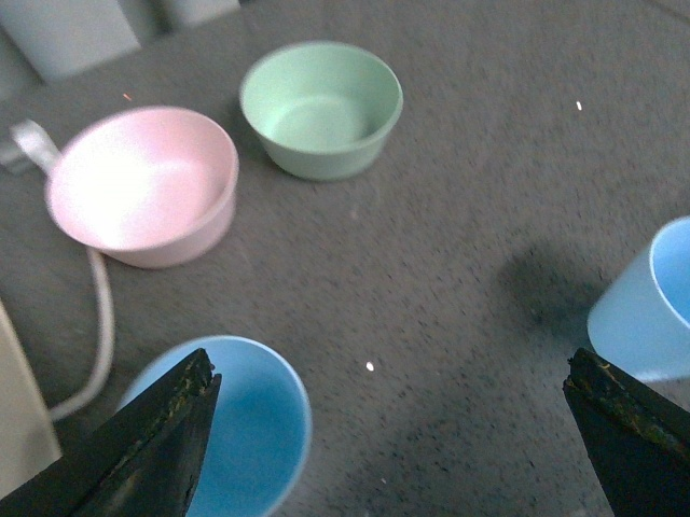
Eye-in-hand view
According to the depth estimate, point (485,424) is 25.0 centimetres from the camera.
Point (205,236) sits 27.7 centimetres from the camera.
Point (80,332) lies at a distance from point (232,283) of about 9.9 centimetres.
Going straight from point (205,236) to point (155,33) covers 29.3 centimetres.
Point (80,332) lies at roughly 27.0 centimetres from the camera.
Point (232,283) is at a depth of 29.1 centimetres.
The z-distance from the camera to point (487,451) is 24.2 centimetres.
